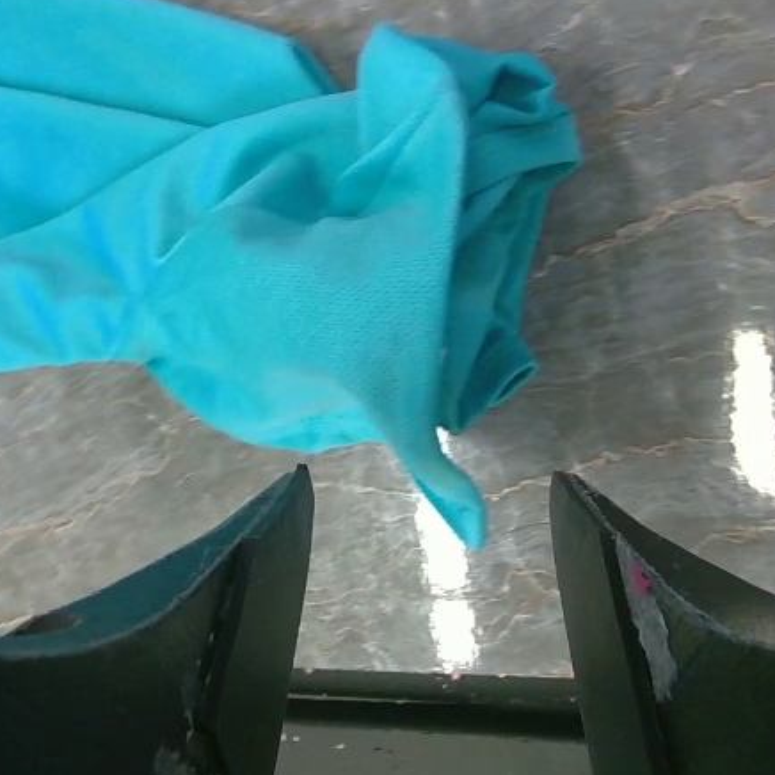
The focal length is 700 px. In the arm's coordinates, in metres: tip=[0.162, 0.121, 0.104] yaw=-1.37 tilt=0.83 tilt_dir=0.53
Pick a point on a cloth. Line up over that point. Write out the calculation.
Cloth: at (119, 175)
Spot straight below the gripper: (456, 469)
Error right in the image ≈ -0.142 m
Error up in the image ≈ 0.088 m
Image right, in the arm's axes = (cos(yaw), sin(yaw)) = (cos(-1.37), sin(-1.37)) = (0.199, -0.980)
Image up, in the arm's axes = (-sin(yaw), cos(yaw)) = (0.980, 0.199)
Move = error right · image right + error up · image up = -0.142 · (0.199, -0.980) + 0.088 · (0.980, 0.199) = (0.058, 0.157) m
Target = tip + move = (0.162, 0.121) + (0.058, 0.157) = (0.220, 0.278) m
Length of the move = √(0.058² + 0.157²) = 0.167 m
Already lined up (within 0.02 m)? 0.167 ≥ 0.02, so no
